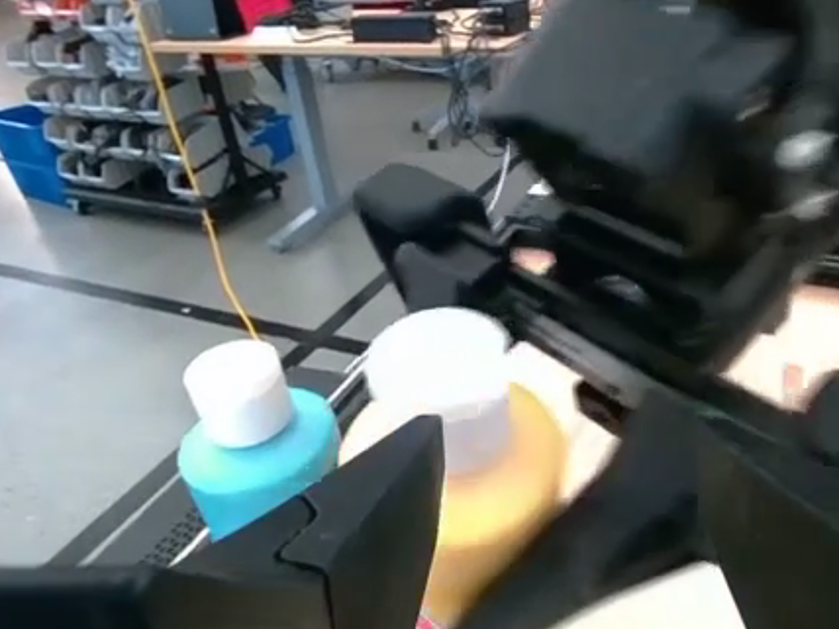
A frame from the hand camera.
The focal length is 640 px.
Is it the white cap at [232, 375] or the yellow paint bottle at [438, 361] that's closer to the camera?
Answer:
yellow paint bottle
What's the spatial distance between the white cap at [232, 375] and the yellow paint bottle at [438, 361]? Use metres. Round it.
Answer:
0.09
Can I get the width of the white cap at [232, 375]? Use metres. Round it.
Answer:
0.03
